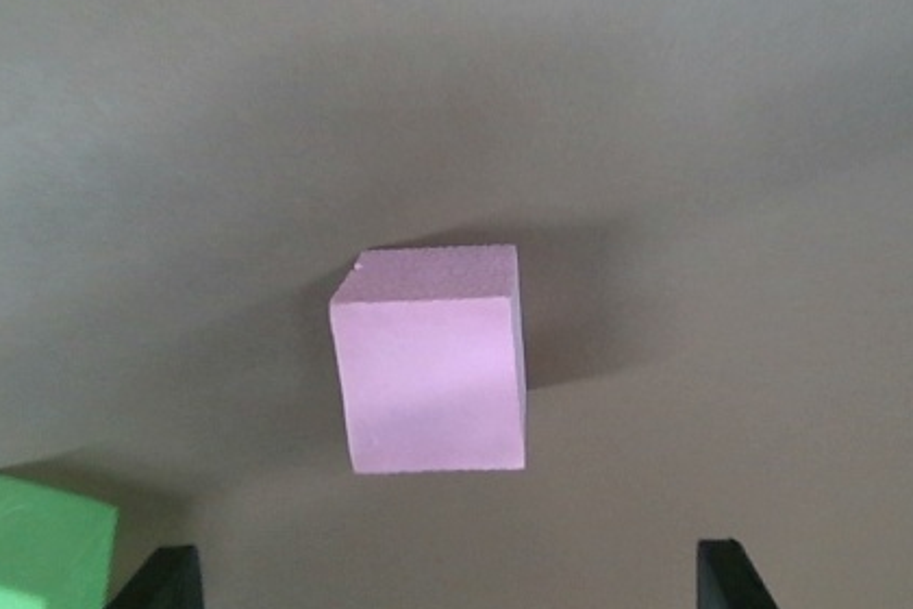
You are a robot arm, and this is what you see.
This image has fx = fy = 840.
> Would the claim 'the green block at column 3, row 579 sits to the left of the pink block at column 427, row 318 from the camera's view' be accurate?
1. no
2. yes
2
> Is the green block at column 3, row 579 the wrong answer to 'which is more to the left in this image, the green block at column 3, row 579 or the pink block at column 427, row 318?'
1. yes
2. no
2
> Turn the image a quarter turn anticlockwise: which of the pink block at column 427, row 318 or the green block at column 3, row 579 is then nearer the left-hand edge?
1. the pink block
2. the green block
1
